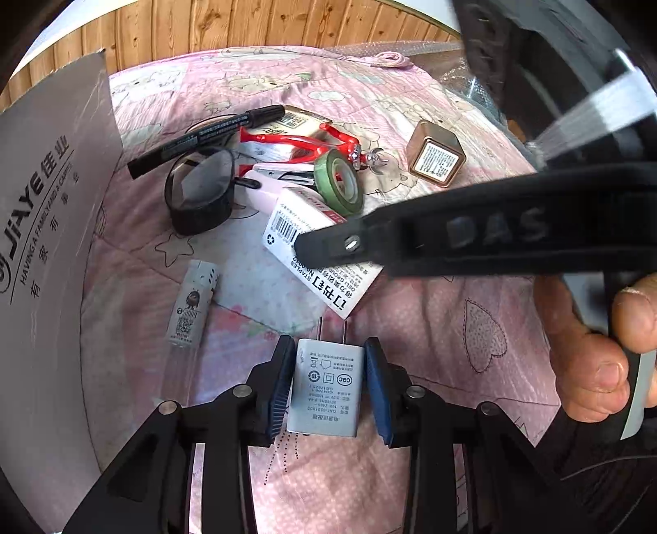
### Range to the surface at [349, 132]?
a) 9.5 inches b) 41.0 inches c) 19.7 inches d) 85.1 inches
a

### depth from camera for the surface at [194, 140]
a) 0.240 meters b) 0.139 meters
b

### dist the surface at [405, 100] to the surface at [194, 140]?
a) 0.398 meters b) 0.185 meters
a

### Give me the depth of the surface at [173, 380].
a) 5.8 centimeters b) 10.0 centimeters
b

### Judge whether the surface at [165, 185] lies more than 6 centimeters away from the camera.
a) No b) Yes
b

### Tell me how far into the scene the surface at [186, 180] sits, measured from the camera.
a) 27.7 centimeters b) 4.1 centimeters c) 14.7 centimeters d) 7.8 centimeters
c

